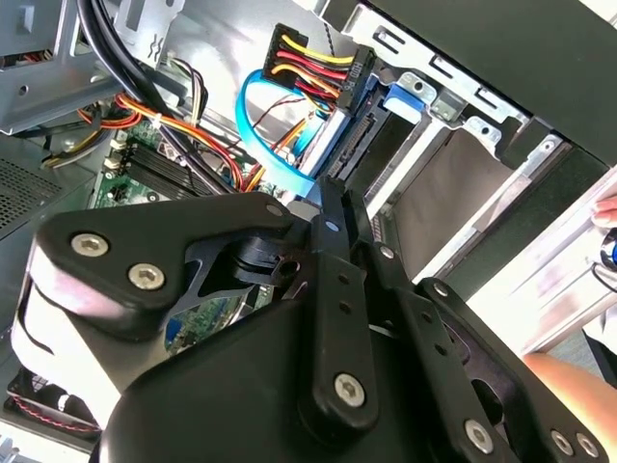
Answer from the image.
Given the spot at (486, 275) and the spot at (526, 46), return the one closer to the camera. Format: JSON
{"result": "spot at (526, 46)"}

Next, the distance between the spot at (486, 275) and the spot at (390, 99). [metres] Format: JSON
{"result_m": 0.095}

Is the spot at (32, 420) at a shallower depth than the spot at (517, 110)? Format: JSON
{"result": false}

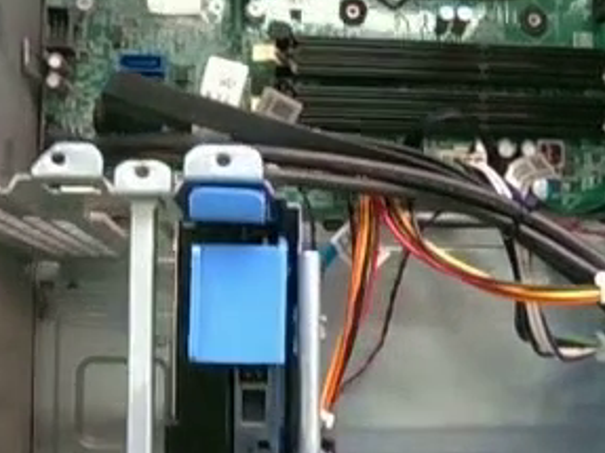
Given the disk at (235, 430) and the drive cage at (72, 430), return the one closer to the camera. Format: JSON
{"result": "disk"}

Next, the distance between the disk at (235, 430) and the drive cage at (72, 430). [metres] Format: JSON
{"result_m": 0.164}

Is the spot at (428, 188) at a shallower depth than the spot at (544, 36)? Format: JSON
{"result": true}

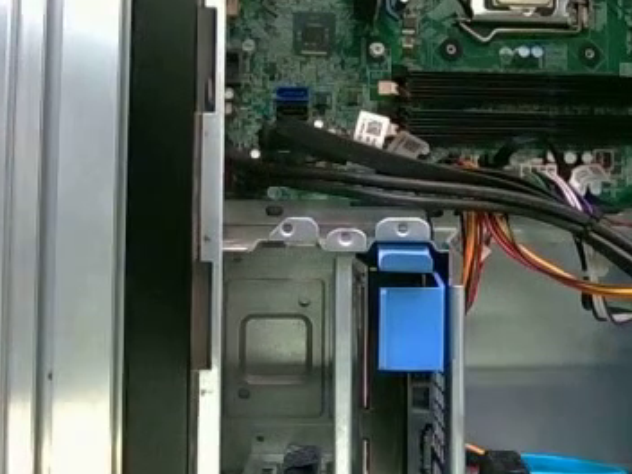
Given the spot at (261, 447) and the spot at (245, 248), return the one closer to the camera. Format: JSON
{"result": "spot at (245, 248)"}

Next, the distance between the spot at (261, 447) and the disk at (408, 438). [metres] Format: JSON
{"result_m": 0.165}

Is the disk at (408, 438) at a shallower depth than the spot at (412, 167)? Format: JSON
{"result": true}

